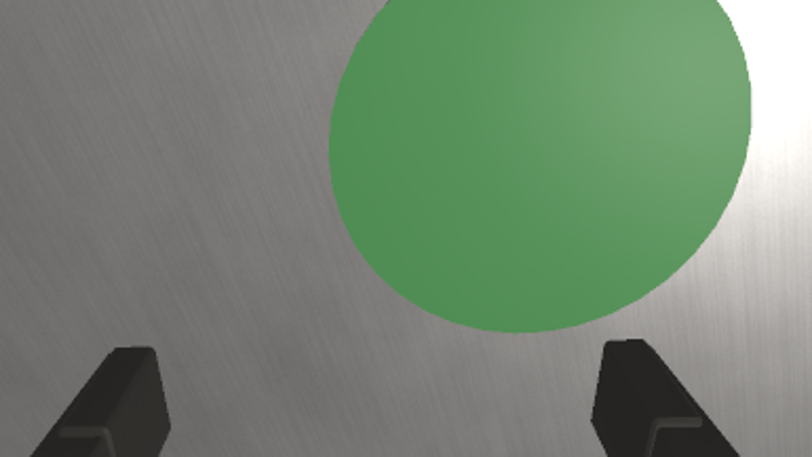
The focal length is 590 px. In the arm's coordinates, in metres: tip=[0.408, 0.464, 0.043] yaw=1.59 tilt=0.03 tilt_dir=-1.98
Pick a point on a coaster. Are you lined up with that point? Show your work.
Coaster: at (540, 129)
Where the gripper would land: (384, 279)
Gap right in the picture ≈ 0.036 m
Gap up in the picture ≈ 0.040 m
Picture right, in the arm's axes = (cos(yaw), sin(yaw)) = (cos(1.59), sin(1.59)) = (-0.019, 1.000)
Picture up, in the arm's axes = (-sin(yaw), cos(yaw)) = (-1.000, -0.019)
Move = gap right × picture right + gap up × picture up = 0.036 × (-0.019, 1.000) + 0.040 × (-1.000, -0.019) = (-0.041, 0.035) m
Target = tip + move = (0.408, 0.464) + (-0.041, 0.035) = (0.367, 0.499) m
Distance to move = √((-0.041)² + 0.035²) = 0.054 m
Lined up (within 0.02 m)? 0.054 ≥ 0.02, so no
